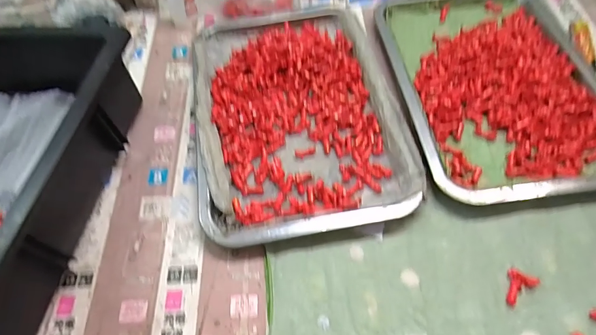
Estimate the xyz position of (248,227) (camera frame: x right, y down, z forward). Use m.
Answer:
(-0.047, 0.056, 0.358)

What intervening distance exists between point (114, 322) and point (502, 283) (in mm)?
330

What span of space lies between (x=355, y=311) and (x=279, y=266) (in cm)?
7.5

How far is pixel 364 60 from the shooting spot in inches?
17.69

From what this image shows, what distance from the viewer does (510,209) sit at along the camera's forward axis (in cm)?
35.5

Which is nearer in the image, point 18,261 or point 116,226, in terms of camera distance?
point 18,261

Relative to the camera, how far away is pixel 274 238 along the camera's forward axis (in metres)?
0.341

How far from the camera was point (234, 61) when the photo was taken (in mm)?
469

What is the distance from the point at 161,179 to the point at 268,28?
24.5 centimetres

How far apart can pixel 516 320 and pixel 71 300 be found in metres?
0.376

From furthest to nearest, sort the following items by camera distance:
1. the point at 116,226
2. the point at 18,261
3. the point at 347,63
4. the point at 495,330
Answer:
the point at 347,63, the point at 116,226, the point at 495,330, the point at 18,261

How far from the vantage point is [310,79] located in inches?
17.64

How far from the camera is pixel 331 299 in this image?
326mm

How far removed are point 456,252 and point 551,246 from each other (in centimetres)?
8.2

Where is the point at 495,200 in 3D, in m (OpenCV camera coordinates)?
(0.177, 0.029, 0.349)

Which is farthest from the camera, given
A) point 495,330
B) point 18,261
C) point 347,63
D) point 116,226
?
point 347,63

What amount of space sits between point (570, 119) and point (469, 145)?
105 millimetres

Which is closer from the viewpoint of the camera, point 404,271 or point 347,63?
point 404,271

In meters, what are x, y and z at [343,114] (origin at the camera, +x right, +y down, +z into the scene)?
(0.050, -0.059, 0.426)

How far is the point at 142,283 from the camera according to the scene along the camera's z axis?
0.342m

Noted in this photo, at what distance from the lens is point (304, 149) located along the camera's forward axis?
1.322ft

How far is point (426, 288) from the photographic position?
0.328 m
